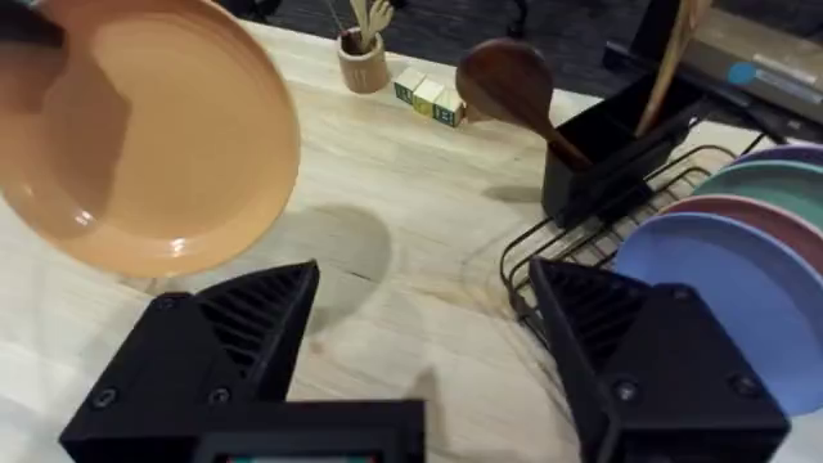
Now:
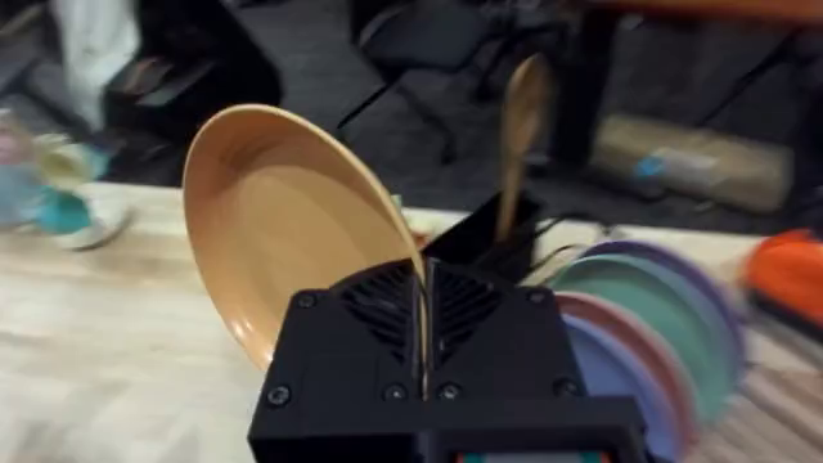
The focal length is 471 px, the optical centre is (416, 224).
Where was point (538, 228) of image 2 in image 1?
[689, 123]
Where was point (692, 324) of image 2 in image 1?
out of view
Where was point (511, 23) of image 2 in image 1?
out of view
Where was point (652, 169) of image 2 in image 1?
[749, 74]
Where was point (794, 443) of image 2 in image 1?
out of view
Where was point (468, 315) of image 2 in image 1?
on the gripper
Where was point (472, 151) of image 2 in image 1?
[545, 29]
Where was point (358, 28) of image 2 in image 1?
out of view
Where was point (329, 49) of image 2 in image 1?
out of view
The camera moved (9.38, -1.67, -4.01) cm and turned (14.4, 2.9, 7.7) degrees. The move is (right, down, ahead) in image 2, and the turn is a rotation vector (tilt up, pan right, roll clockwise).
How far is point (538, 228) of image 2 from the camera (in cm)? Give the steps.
Same point in image 1: (689, 123)
Lens distortion: small
Corrected for the turn = (689, 123) rotated by (-14.4, -2.9, -7.7) degrees = (643, 212)
Disparity in x = 643 - 538 = 105 px
Pixels from centre = 643 - 416 = 227 px
Depth = (focal length * move right - pixels from centre * move ahead) / disparity = (471 * 9.38 - 227 * (-4.01)) / 105 = (4417.98 - (-910.27)) / 105 = 5328.25 / 105 = 50.7 cm
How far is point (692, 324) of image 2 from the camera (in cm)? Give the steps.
Same point in image 1: out of view, so can't triangulate
Depth ≈ 39.7 cm
